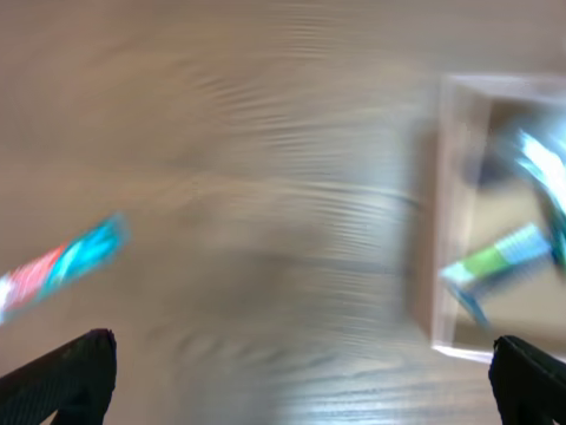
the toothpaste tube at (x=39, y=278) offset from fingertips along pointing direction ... 251 millimeters.
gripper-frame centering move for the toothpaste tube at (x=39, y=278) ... 275 millimeters left / 160 millimeters down.
